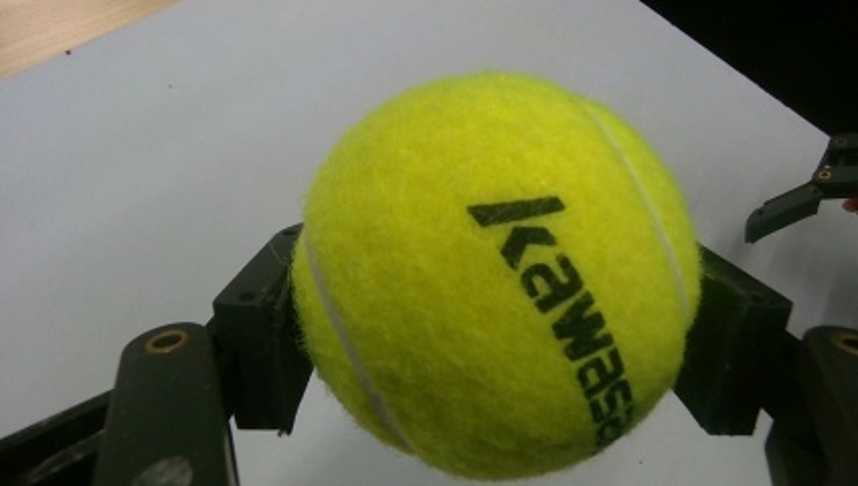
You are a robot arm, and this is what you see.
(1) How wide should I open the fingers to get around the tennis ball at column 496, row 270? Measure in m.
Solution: 0.048 meters
